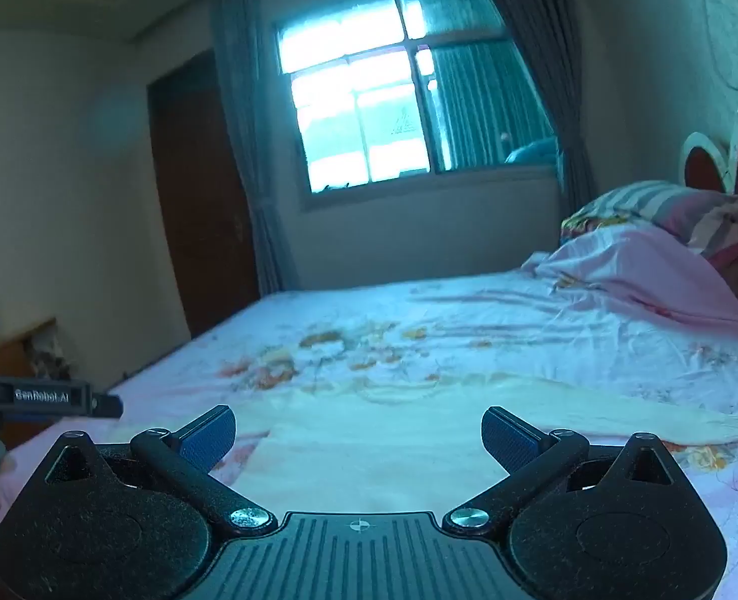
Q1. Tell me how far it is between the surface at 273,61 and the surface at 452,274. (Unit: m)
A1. 1.862 m

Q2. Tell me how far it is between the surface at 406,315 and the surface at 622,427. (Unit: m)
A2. 0.704 m

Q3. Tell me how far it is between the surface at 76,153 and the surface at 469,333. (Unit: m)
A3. 2.764 m

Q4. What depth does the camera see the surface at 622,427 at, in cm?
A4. 40.9 cm

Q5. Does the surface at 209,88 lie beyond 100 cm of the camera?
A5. yes

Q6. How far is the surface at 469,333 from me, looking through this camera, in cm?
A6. 85.0 cm

